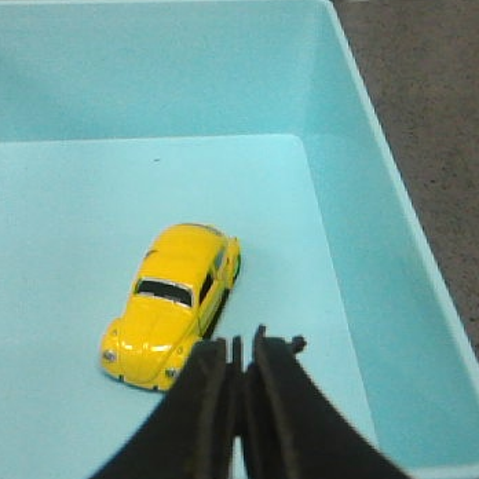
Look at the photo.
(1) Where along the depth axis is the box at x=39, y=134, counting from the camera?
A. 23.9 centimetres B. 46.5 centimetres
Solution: B
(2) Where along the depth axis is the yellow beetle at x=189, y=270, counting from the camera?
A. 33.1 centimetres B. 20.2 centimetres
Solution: A
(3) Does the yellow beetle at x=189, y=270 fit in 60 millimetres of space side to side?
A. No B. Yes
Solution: B
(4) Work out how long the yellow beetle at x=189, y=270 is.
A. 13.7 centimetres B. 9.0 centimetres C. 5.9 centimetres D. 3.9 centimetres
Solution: B
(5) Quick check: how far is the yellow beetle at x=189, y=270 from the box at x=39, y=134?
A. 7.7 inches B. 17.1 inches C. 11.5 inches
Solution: A
